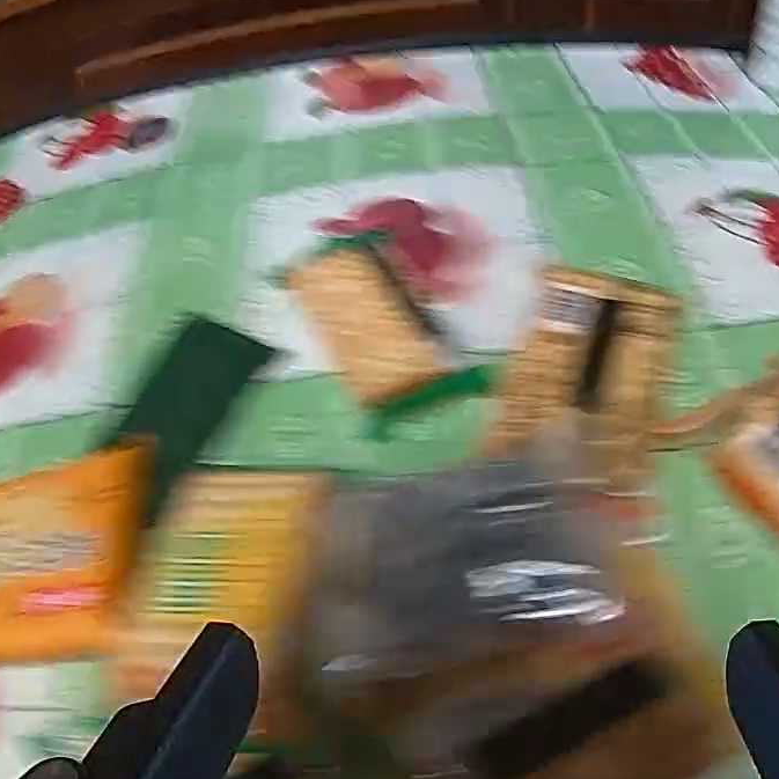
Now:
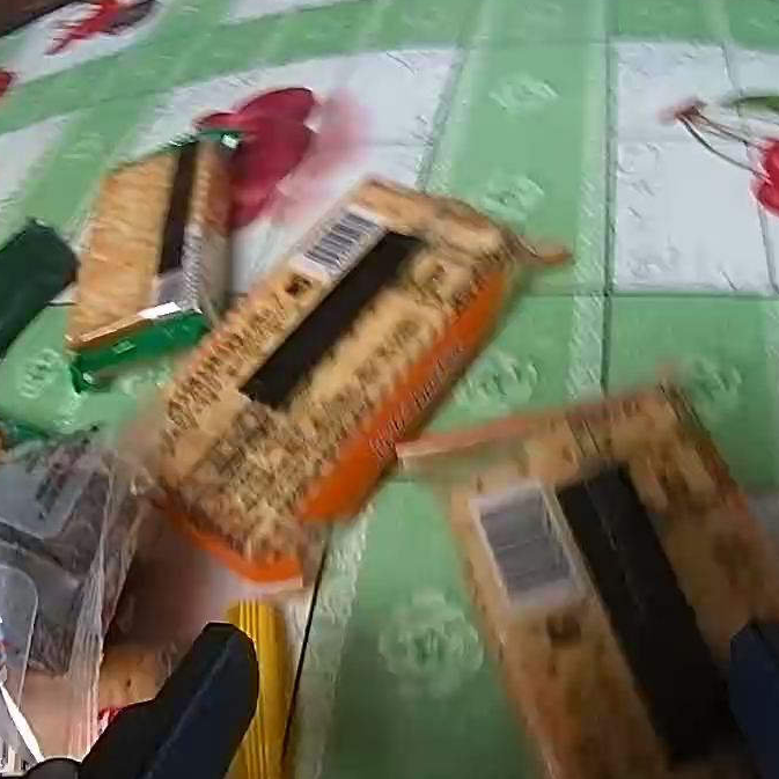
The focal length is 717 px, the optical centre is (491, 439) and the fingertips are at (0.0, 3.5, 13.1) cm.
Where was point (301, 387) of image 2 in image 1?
[595, 399]
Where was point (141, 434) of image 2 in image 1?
[501, 447]
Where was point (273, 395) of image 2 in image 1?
[588, 405]
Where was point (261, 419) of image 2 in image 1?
[591, 421]
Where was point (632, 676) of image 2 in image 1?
out of view
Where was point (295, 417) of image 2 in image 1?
[609, 416]
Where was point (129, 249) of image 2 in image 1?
[380, 324]
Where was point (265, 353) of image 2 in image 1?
[569, 381]
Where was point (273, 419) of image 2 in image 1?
[597, 419]
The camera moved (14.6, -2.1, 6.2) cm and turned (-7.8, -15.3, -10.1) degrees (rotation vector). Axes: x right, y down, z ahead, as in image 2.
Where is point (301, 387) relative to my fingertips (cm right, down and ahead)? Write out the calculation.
Same point in image 1: (595, 399)
Lens distortion: small
With the camera's turn undone = (595, 399) rotated by (7.8, 15.3, 10.1) degrees = (822, 331)
Disparity in x = 822 - 301 = 521 px
Pixels from centre = 822 - 491 = 331 px
Depth = (focal length * move right - pixels from centre * move ahead) / disparity = (717 * 14.6 - 331 * 6.2) / 521 = (10468.2 - 2052.2) / 521 = 8416 / 521 = 16.2 cm
Right of the camera = (x - centre x) * depth / focal length = (301 - 491) * 16.2 / 717 = -4.3 cm
Down from the camera = (y - centre y) * depth / focal length = (387 - 439) * 16.2 / 717 = -1.2 cm
Offset = (right, down, depth) - fingertips = (-4.3, -1.2, 16.2) - (0.0, 3.5, 13.1) = (-4.3, -4.7, 3.1) cm
If I closed now, would that point be between the fingertips? no
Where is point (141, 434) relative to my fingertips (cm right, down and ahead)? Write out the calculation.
Same point in image 1: (501, 447)
Lens distortion: noticeable, but triangulation still works here
With the camera's turn undone = (501, 447) rotated by (7.8, 15.3, 10.1) degrees = (705, 366)
Disparity in x = 705 - 141 = 564 px
Pixels from centre = 705 - 491 = 214 px
Depth = (focal length * move right - pixels from centre * move ahead) / disparity = (717 * 14.6 - 214 * 6.2) / 564 = (10468.2 - 1326.8) / 564 = 9141.4 / 564 = 16.2 cm
Right of the camera: about -8.6 cm
Down from the camera: about -0.1 cm
Offset = (right, down, depth) - fingertips = (-8.6, -0.1, 16.2) - (0.0, 3.5, 13.1) = (-8.6, -3.6, 3.1) cm
If I closed now, would that point be between the fingertips? no
